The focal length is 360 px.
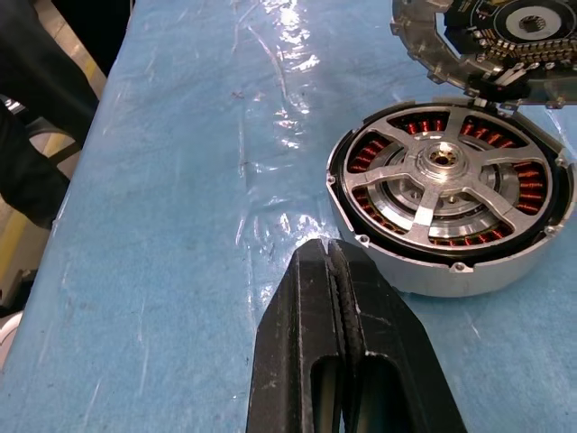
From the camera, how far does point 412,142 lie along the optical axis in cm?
15.0

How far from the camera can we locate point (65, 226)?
8.49 inches

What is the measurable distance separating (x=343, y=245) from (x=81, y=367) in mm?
140

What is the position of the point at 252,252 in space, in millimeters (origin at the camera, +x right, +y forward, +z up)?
(-16, 175, -16)

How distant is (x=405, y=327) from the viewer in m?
0.065

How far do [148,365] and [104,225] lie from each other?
0.095m

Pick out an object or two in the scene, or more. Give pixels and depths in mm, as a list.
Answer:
- housing (379,243): 134 mm
- spoked rotor (441,163): 144 mm

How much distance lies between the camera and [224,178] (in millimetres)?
209

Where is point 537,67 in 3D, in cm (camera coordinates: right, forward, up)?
(8.8, 12.3, 5.3)

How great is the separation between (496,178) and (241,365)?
0.125 meters

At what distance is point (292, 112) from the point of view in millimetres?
230

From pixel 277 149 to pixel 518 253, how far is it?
137 mm

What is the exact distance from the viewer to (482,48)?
128 millimetres

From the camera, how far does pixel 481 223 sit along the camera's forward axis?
128mm

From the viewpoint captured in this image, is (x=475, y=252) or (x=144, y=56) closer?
(x=475, y=252)

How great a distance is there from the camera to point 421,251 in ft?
0.410

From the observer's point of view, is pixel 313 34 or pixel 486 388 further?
pixel 313 34

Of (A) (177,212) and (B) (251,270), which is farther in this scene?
(A) (177,212)
